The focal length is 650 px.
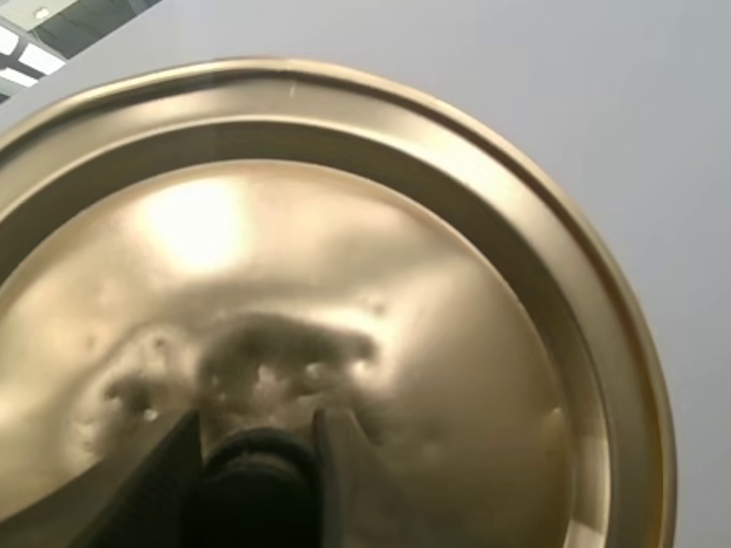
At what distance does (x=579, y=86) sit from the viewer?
0.375 meters

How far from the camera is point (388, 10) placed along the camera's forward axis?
387mm

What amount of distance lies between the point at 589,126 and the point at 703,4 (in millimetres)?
99

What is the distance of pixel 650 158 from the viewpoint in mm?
366

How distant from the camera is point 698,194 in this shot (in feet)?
1.187

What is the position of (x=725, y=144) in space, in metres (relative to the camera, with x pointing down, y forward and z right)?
(-0.071, 0.365, 0.198)

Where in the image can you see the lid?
(450, 302)

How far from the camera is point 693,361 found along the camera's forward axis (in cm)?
34.9

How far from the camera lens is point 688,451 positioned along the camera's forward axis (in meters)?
0.349

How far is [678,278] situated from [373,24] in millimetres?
224

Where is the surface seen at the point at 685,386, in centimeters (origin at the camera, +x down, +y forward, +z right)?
(6.0, 34.9, 16.9)

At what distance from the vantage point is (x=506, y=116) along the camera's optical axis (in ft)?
1.221

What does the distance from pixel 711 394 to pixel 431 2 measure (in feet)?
0.890

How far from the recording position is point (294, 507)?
4.53 inches

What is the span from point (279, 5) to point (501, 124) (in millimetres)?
152
